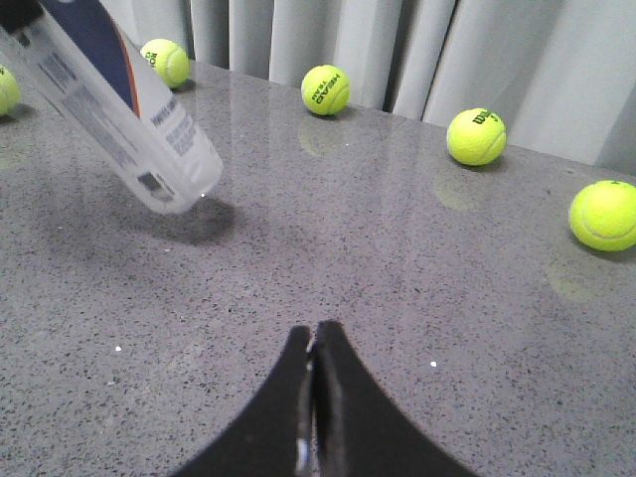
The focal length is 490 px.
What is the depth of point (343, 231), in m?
0.462
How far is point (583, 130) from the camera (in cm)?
63.9
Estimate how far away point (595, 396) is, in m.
0.335
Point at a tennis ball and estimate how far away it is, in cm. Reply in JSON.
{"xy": [475, 134], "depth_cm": 56.5}
